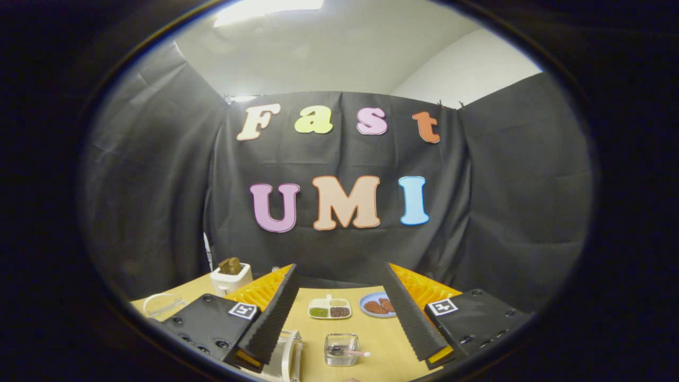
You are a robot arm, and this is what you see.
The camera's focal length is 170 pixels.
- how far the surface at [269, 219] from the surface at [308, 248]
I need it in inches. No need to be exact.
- 11in
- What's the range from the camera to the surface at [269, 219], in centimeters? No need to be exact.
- 93cm
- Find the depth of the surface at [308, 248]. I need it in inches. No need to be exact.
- 36in
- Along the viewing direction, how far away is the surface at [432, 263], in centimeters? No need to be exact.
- 88cm
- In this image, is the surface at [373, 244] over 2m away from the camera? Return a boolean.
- False
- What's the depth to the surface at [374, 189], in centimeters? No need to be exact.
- 97cm
